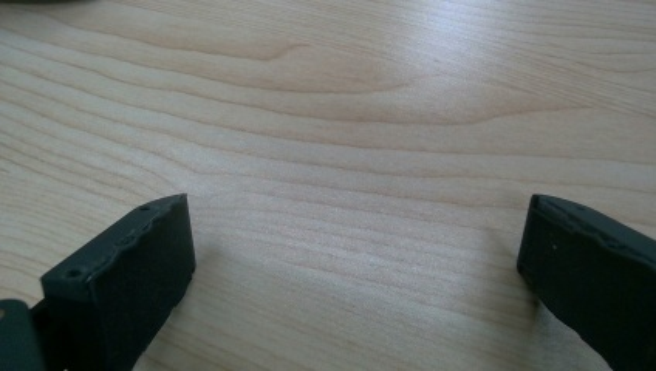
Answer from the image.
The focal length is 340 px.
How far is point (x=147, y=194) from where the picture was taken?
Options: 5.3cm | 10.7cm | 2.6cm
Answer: 10.7cm
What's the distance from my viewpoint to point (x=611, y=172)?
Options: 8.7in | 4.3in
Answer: 4.3in
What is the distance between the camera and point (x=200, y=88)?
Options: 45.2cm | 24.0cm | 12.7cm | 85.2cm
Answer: 12.7cm
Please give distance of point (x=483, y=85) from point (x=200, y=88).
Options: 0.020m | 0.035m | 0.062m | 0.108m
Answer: 0.108m
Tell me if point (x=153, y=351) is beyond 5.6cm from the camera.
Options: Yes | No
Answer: Yes
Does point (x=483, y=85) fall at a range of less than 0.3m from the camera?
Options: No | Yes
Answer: Yes
